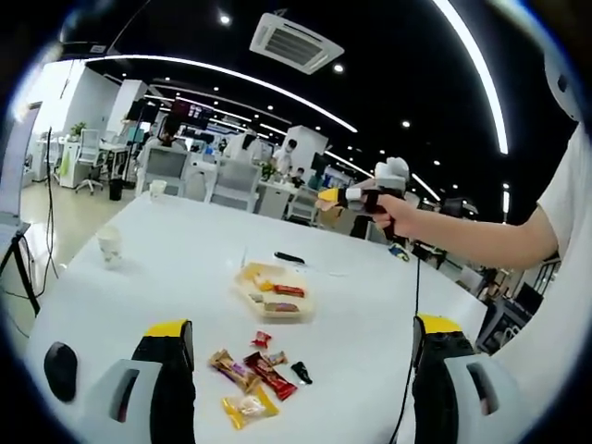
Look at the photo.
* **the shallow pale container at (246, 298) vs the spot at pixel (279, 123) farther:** spot at pixel (279, 123)
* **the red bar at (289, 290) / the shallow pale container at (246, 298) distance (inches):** 5.0
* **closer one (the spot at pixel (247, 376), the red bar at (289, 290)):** spot at pixel (247, 376)
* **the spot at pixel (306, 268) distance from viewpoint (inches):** 27.7
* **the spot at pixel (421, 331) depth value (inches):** 3.1
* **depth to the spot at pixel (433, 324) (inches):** 3.1
